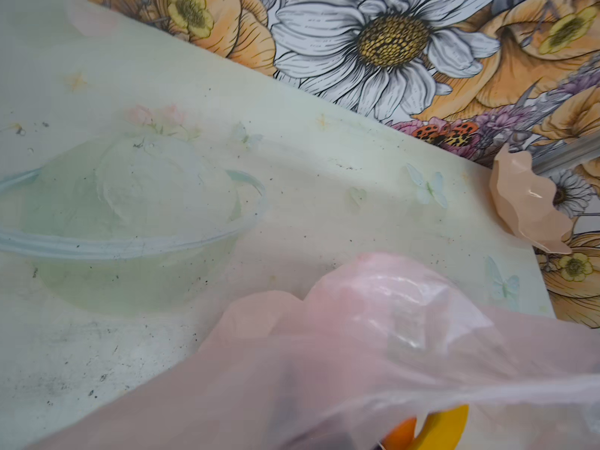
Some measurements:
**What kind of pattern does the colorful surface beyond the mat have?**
It has a floral pattern with large orange and white flowers.

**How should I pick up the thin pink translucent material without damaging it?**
Pinch it gently and lift slowly, since it looks thin and could tear or snag.

**Say how much deeper the spot at pixel (281, 27) sits than the spot at pixel (107, 297). Spell it out.**
Four inches

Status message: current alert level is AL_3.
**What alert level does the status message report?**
The status message reports alert level AL_3.

**what is distance of the peach bowl at (528, 206) to the camera
Spell it out.**
Twenty-four inches

**Which has the larger depth value, the spot at pixel (127, 246) or the spot at pixel (378, 145)?**
The spot at pixel (378, 145)

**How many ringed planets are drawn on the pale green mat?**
There is one ringed planet drawn on the mat.

